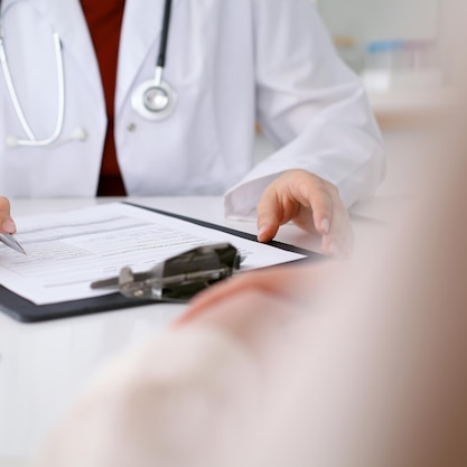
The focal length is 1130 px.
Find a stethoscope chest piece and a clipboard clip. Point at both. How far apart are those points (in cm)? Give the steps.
Stethoscope chest piece: at (153, 100), depth: about 131.8 cm
Clipboard clip: at (177, 274), depth: about 77.3 cm
Gap in the image plane: about 18.5 cm
Depth gap = 131.8 - 77.3 = 54.5 cm
Straight-line distance = sqrt(gap in the image plane^2 + depth gap^2) = sqrt(18.5^2 + 54.5^2) = 57.6 cm
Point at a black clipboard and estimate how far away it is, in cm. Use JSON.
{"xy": [86, 304], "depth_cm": 75.7}
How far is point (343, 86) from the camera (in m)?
1.333
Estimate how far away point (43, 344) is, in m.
0.704
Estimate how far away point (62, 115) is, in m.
1.303
